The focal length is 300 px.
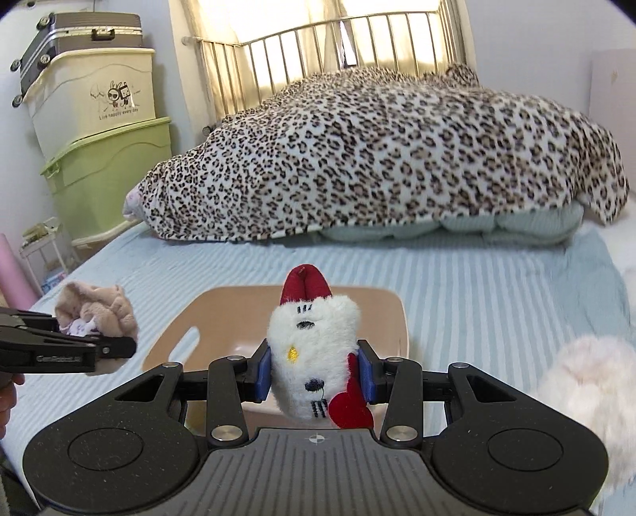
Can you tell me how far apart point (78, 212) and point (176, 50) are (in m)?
1.011

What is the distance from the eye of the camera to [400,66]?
143.6 cm

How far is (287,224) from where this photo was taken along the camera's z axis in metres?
0.732

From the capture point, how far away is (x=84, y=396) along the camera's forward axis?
0.385 metres

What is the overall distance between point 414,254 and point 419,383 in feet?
1.960

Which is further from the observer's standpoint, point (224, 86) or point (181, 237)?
point (224, 86)

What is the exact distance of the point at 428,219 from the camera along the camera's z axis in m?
0.607

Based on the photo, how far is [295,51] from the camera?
5.128 ft

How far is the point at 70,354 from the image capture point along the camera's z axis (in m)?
0.134

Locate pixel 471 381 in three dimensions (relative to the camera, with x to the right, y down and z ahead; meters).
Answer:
(0.048, 0.032, 0.080)

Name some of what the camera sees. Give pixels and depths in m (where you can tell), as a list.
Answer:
- white plush toy (313,357): 0.118 m
- fluffy white plush (588,397)
- beige toy (95,313): 0.187 m

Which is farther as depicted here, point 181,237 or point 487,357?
point 181,237

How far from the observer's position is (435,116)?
0.527 meters

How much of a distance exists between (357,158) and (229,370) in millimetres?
593

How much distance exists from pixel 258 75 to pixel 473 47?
4.851 feet

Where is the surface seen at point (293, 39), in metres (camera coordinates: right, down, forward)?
(-0.163, -1.613, 1.516)

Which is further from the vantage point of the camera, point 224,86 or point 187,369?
point 224,86

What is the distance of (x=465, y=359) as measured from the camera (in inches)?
14.63
